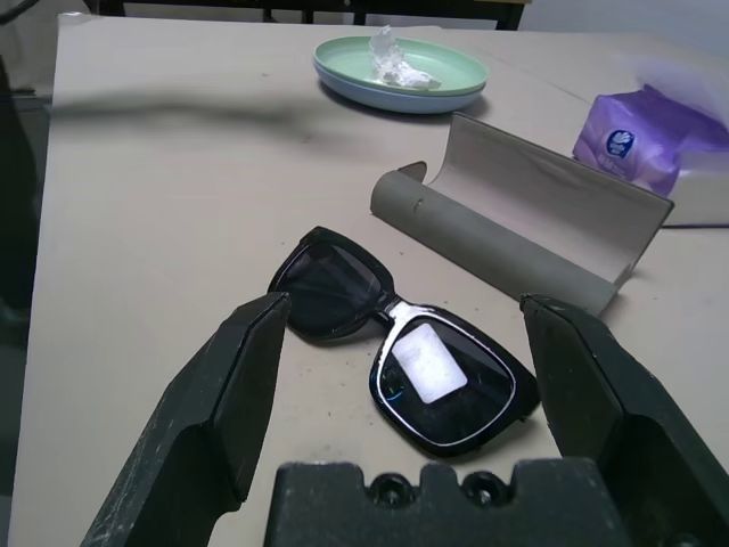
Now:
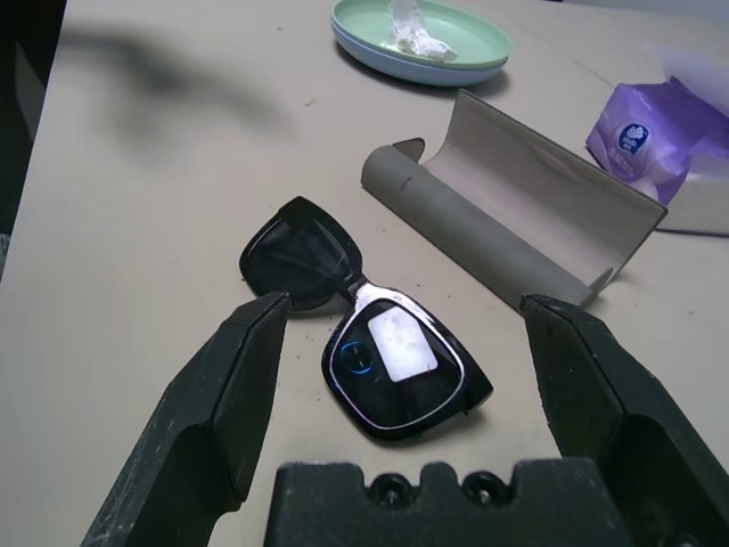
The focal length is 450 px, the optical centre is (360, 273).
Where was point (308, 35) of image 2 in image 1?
[292, 78]
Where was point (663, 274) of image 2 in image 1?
[673, 267]
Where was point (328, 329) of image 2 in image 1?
[367, 354]
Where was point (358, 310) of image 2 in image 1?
[398, 329]
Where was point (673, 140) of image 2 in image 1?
[660, 141]
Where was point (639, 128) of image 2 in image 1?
[625, 133]
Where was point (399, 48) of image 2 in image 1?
[384, 81]
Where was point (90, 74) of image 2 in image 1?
[90, 131]
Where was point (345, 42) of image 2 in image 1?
[331, 81]
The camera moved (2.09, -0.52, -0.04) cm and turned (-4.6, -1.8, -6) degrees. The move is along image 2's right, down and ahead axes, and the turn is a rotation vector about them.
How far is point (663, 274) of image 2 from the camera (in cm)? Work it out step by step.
Match in image 1: (673, 267)
Lens distortion: small
Corrected for the turn = (673, 267) rotated by (4.6, 1.8, 6) degrees = (696, 265)
Shift in x = 696 − 663 = 33 px
Pixels from centre = 696 − 360 = 336 px
Depth = (focal length × move right − pixels from centre × move ahead) ÷ shift = (450 × 2.09 − 336 × (-0.04)) ÷ 33 = (940.5 − (-13.44)) ÷ 33 = 953.94 ÷ 33 = 28.9 cm
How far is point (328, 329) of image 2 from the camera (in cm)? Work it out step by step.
Match in image 1: (367, 354)
Lens distortion: small
Corrected for the turn = (367, 354) rotated by (4.6, 1.8, 6) degrees = (374, 318)
Shift in x = 374 − 328 = 46 px
Pixels from centre = 374 − 360 = 14 px
Depth = (focal length × move right − pixels from centre × move ahead) ÷ shift = (450 × 2.09 − 14 × (-0.04)) ÷ 46 = (940.5 − (-0.56)) ÷ 46 = 941.06 ÷ 46 = 20.5 cm
